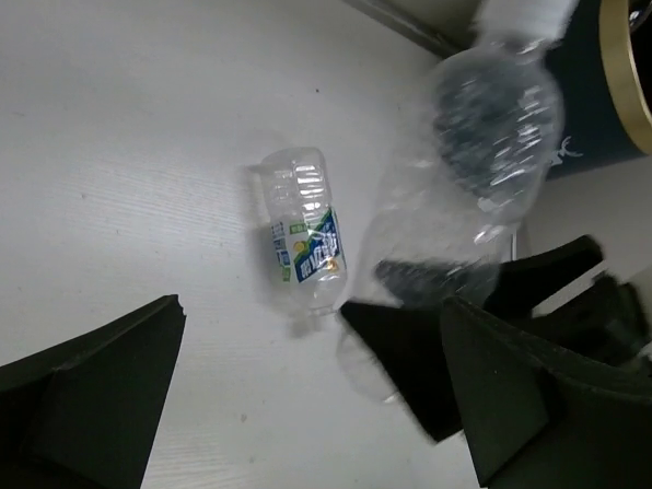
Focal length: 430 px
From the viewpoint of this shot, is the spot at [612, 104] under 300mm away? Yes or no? No
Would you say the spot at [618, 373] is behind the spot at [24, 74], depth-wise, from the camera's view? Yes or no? No
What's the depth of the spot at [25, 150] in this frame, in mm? 361mm
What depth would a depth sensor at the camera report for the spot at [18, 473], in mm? 71mm
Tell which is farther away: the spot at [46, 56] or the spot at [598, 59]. The spot at [598, 59]
